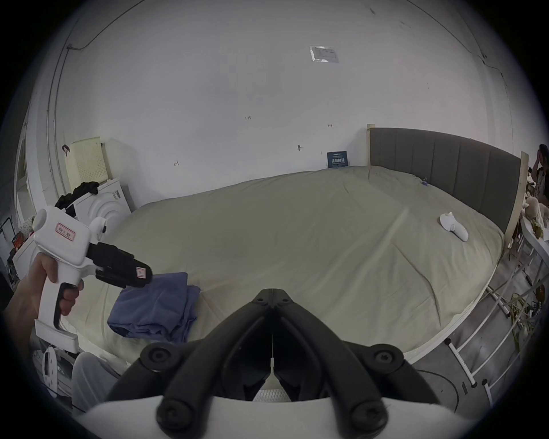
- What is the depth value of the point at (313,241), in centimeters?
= 42.5
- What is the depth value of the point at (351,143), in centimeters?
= 113.6
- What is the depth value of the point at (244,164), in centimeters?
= 116.6
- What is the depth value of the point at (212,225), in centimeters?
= 59.1
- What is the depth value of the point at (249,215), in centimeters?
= 61.1
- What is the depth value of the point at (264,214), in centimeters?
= 60.8
